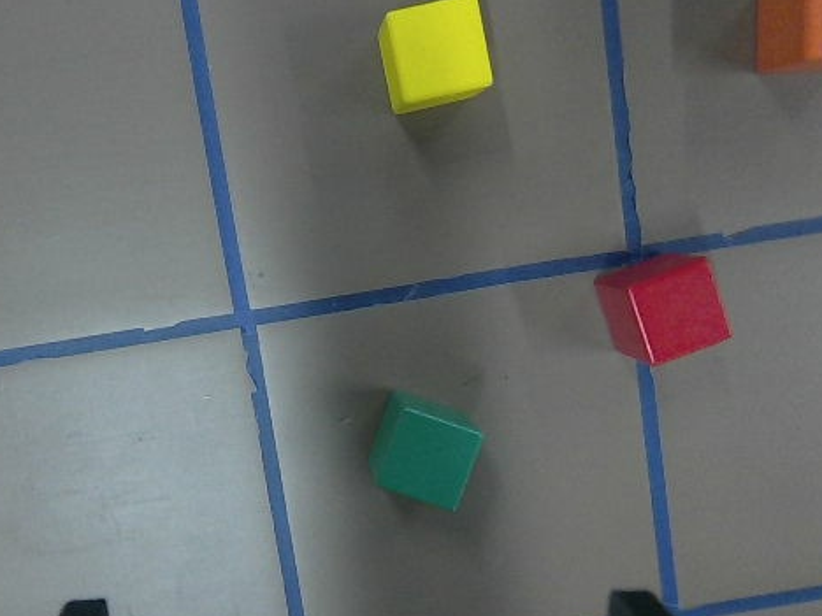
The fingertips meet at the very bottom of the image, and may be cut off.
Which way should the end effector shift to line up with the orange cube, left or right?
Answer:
right
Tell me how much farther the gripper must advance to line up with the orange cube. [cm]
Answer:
29.9
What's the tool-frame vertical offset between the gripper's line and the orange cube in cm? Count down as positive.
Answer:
-19.6
